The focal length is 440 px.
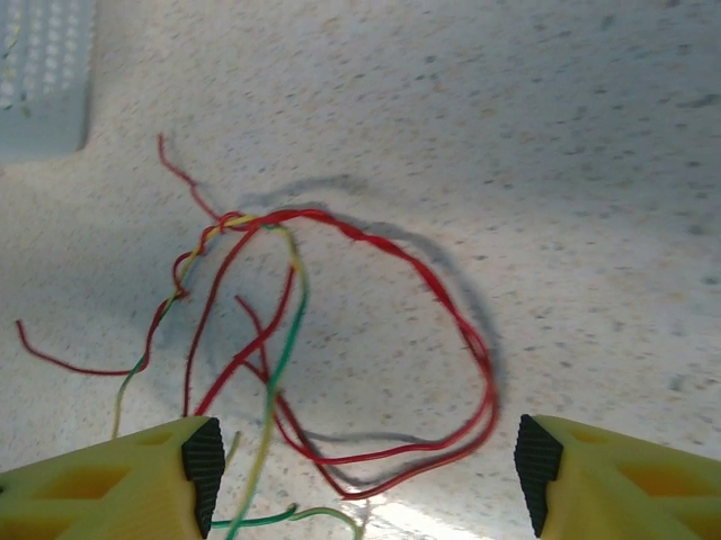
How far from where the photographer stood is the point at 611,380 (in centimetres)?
15.8

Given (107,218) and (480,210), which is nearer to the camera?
(480,210)

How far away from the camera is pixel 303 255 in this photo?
0.768 ft

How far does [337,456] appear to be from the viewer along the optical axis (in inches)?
8.48

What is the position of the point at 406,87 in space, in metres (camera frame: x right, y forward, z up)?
(0.021, 0.208, 0.089)

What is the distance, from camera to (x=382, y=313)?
208mm

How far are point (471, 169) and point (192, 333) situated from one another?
0.642 ft

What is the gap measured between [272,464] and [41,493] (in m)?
0.187

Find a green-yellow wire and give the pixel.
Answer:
[290,339]

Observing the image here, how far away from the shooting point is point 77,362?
13.66 inches

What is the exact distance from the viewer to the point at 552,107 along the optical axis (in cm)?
17.4

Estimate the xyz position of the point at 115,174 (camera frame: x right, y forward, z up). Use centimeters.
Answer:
(-18.8, 33.4, 7.6)

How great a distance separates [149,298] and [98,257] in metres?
0.075

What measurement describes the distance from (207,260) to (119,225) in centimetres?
10.3

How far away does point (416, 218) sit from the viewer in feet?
0.661

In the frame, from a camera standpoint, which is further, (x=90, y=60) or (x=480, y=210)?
(x=90, y=60)

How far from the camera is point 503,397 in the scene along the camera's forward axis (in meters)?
0.177

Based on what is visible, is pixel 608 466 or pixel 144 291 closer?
pixel 608 466
